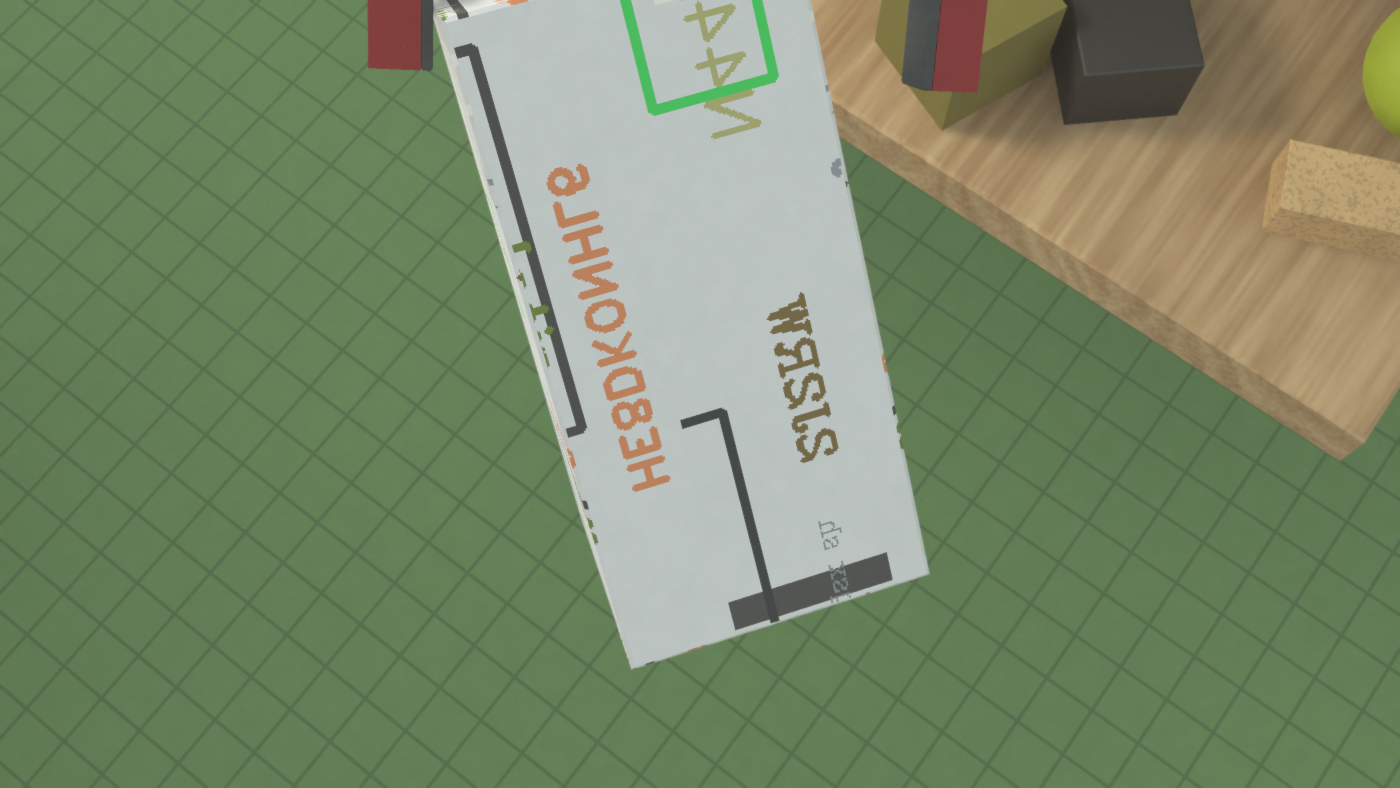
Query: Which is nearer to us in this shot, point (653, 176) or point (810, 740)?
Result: point (653, 176)
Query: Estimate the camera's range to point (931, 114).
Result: 658 mm
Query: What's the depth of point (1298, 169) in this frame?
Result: 622 mm
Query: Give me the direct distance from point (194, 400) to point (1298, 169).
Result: 1113 mm
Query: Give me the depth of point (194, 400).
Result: 1449 mm
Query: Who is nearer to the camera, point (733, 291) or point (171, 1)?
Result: point (733, 291)
